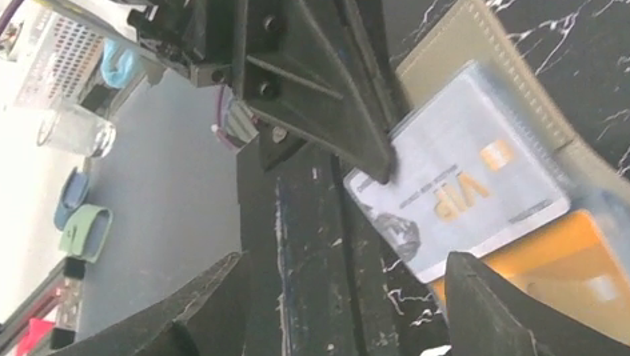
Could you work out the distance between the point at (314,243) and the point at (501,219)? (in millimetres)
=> 269
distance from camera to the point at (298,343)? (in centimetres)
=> 42.2
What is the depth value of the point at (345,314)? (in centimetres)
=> 39.7
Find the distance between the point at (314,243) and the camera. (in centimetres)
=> 45.0
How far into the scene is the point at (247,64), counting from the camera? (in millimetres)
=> 247
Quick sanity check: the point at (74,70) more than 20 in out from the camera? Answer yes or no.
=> yes
